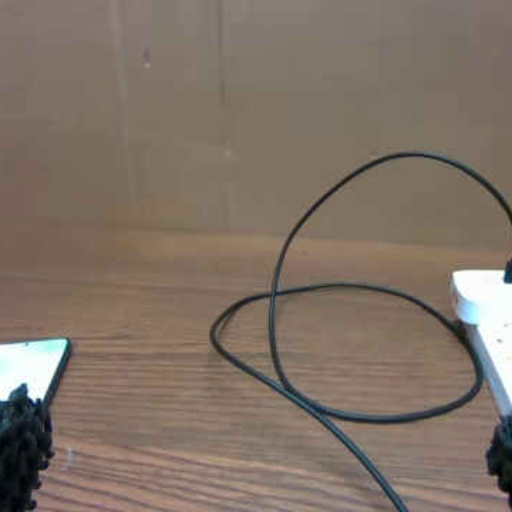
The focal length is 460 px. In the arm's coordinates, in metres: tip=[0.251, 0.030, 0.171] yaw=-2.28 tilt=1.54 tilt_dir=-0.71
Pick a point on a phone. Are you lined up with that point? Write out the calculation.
Phone: pixel (10, 364)
Spot straight below the gripper: below the picture
Gap right in the picture ≈ -0.227 m
Gap up in the picture ≈ 0.231 m
Picture right, in the arm's axes = (cos(yaw), sin(yaw)) = (cos(-2.28), sin(-2.28)) = (-0.651, -0.759)
Picture up, in the arm's axes = (-sin(yaw), cos(yaw)) = (0.759, -0.651)
Move = gap right * picture right + gap up * picture up = -0.227 * (-0.651, -0.759) + 0.231 * (0.759, -0.651) = (0.323, 0.022) m
Target = tip + move = (0.251, 0.030) + (0.323, 0.022) = (0.574, 0.052) m
Distance to move = sqrt(0.323^2 + 0.022^2) = 0.324 m
Lined up (within 0.02 m)? 0.324 >= 0.02, so no
